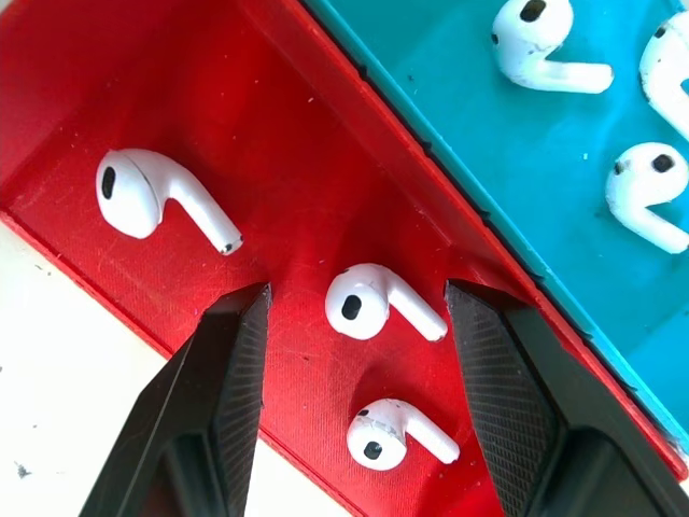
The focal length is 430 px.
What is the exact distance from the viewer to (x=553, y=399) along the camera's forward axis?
0.060 meters

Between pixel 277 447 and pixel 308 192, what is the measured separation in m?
0.077

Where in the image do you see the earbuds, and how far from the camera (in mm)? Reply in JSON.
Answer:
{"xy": [366, 304], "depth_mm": 107}

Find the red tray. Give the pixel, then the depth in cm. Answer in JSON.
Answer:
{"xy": [269, 162], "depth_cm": 10.8}

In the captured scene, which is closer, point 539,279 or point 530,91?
point 539,279

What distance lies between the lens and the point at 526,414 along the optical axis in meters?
0.066

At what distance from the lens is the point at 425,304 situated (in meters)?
0.116

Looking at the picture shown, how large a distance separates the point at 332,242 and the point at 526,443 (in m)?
0.066

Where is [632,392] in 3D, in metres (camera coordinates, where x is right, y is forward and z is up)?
(0.066, 0.094, -0.030)

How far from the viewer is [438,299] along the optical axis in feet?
0.395

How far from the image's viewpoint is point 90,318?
114 mm

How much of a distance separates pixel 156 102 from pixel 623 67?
12.2 centimetres

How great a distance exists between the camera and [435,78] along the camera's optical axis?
10.8 centimetres

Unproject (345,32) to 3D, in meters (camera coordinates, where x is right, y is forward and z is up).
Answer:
(0.001, 0.072, 0.039)

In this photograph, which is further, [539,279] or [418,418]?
[418,418]

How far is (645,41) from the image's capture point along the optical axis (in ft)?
0.367

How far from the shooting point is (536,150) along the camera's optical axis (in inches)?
4.47

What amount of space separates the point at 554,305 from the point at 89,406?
0.408 ft
